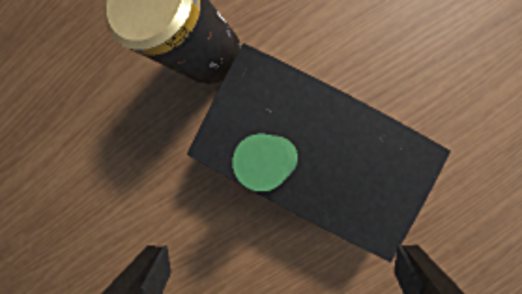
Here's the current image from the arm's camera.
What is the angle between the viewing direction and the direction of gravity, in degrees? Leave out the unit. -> 9
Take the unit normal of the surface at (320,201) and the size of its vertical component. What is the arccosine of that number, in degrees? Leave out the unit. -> 0
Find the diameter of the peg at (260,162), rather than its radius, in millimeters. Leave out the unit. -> 28
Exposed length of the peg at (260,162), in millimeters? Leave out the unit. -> 65
